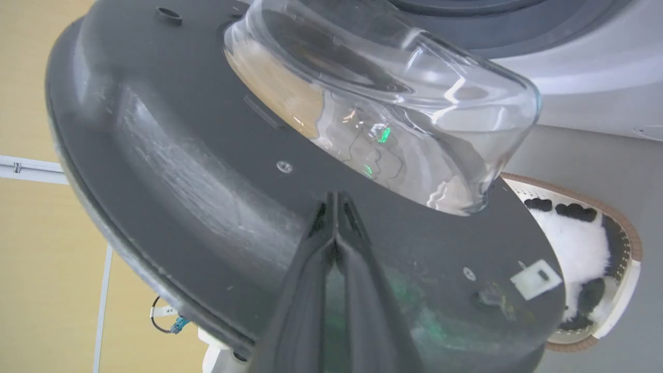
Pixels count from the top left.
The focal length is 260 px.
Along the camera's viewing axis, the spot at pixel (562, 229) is 39 centimeters out.
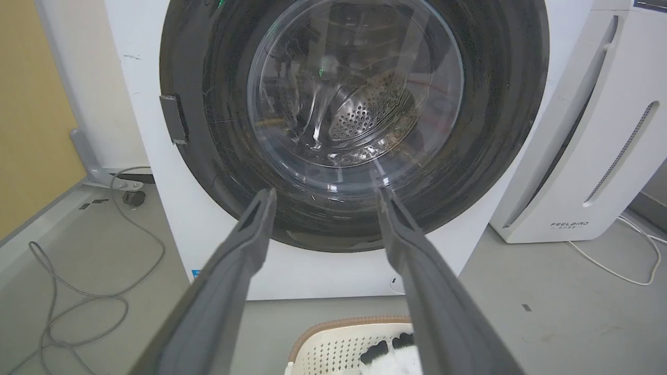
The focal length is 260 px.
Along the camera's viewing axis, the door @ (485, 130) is 36 centimeters out.
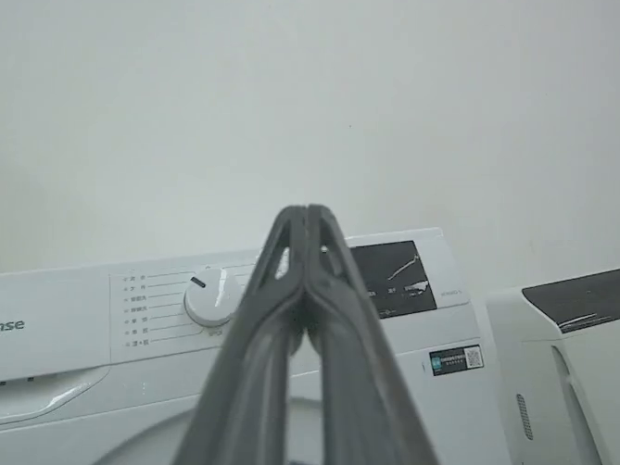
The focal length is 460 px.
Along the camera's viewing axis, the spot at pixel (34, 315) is 45 centimeters out.
